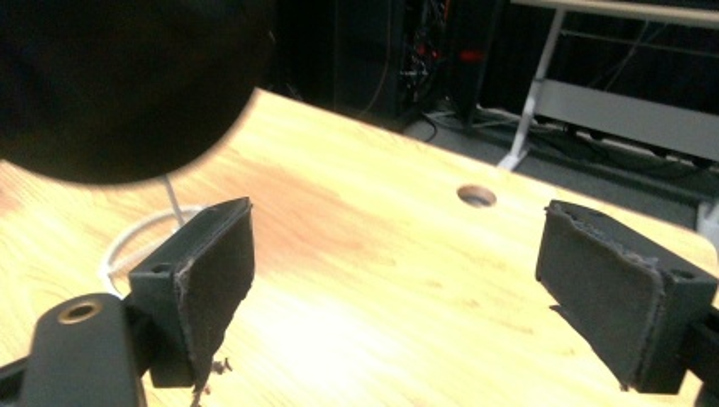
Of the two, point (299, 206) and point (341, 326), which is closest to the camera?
point (341, 326)

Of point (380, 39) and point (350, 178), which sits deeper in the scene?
point (380, 39)

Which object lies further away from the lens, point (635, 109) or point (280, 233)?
point (635, 109)

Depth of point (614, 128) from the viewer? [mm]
1530

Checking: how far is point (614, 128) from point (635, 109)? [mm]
96

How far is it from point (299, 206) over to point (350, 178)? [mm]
88

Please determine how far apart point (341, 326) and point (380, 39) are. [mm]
1550

